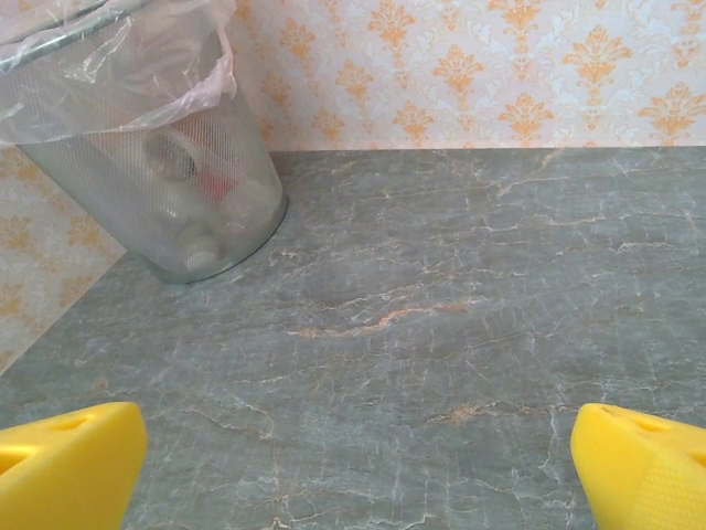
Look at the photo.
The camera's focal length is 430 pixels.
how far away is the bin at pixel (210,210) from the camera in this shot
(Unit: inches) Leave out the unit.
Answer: 18.6
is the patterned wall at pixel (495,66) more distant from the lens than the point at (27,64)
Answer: Yes.
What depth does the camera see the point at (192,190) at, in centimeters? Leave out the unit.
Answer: 45.0
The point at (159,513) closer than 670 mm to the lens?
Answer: Yes.
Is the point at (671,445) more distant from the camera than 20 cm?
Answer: No.
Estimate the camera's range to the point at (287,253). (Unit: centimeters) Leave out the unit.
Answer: 51.4
